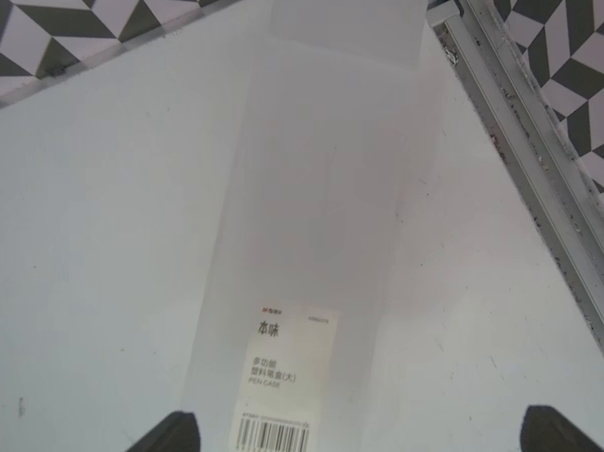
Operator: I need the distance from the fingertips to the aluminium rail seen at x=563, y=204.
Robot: approximately 21.9 centimeters
